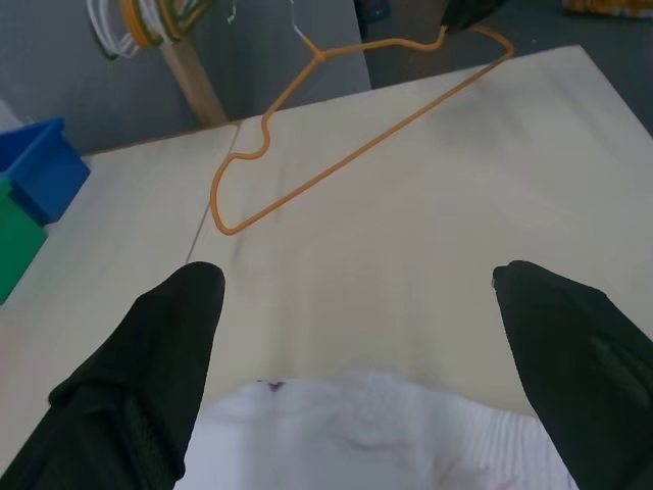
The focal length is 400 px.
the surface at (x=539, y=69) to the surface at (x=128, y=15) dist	0.394 m.
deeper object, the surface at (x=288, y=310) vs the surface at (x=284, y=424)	The surface at (x=288, y=310).
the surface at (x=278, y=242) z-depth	0.345 m.
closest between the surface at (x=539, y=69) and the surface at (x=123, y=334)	The surface at (x=123, y=334).
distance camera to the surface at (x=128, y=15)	0.356 m.
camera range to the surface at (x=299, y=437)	0.215 m.
